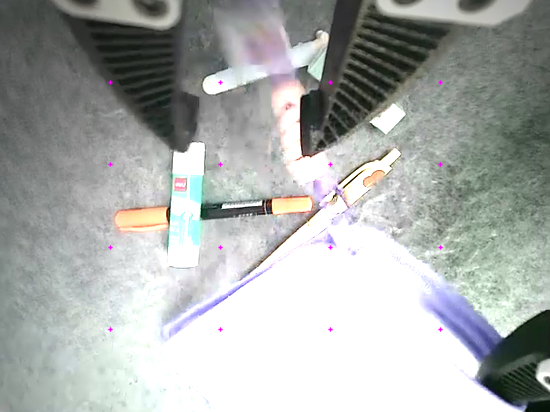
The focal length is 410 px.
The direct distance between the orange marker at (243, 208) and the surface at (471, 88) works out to 15.7 centimeters.
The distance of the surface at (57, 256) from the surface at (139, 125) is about 13.8 centimeters.
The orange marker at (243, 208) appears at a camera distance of 27.6 centimeters.
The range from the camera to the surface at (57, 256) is 32.9 centimeters.
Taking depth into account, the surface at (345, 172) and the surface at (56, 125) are 20.8 centimeters apart.
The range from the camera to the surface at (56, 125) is 29.0 centimeters.
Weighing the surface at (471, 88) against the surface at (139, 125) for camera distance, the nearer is the surface at (471, 88).
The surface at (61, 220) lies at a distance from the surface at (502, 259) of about 32.2 centimeters.
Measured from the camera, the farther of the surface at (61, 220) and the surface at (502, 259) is the surface at (61, 220).
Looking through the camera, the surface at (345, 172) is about 27.0 centimeters away.
